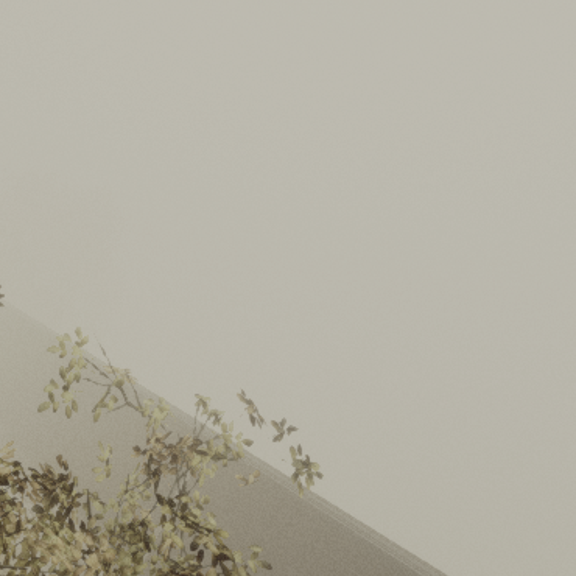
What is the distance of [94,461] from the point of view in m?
15.9

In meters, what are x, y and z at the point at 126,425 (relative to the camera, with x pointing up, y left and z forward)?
(-4.14, 5.10, 15.97)

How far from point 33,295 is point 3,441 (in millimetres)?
26611

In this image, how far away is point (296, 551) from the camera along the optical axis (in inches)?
444

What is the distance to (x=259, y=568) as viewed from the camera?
11.5m

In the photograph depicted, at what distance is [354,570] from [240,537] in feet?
9.02

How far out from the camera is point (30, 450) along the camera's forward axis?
17849 millimetres

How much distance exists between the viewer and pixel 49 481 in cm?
449

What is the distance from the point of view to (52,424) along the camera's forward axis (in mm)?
18038

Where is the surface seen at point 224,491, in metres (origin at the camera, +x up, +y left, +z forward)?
(-4.74, 1.61, 12.87)

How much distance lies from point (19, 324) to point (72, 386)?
7652 mm

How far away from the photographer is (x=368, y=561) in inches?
413

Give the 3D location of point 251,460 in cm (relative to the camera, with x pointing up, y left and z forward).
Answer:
(-420, 103, 1348)

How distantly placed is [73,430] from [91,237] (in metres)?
35.0
